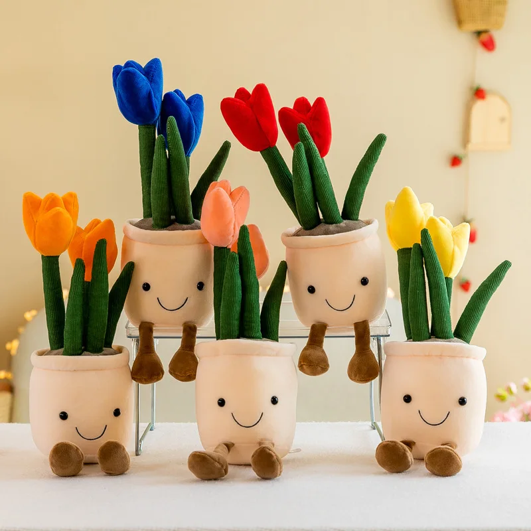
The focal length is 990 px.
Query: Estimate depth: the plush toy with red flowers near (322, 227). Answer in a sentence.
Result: The plush toy with red flowers near (322, 227) has a depth from the camera of 1064 millimetres.
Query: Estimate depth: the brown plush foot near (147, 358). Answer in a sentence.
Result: The camera is separated from the brown plush foot near (147, 358) by 1067 millimetres.
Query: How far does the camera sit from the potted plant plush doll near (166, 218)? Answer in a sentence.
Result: Relative to the camera, the potted plant plush doll near (166, 218) sits at a depth of 1073 millimetres.
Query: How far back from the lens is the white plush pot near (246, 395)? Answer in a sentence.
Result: From the viewpoint of this photo, the white plush pot near (246, 395) is 1009 millimetres away.
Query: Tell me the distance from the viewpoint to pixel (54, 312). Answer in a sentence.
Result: The depth at pixel (54, 312) is 1070 millimetres.
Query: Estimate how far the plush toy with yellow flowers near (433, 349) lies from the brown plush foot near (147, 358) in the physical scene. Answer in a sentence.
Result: As the crow flies, the brown plush foot near (147, 358) to the plush toy with yellow flowers near (433, 349) is 306 millimetres.
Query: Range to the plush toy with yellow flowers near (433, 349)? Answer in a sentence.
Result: The camera's distance to the plush toy with yellow flowers near (433, 349) comes out to 1020 millimetres.
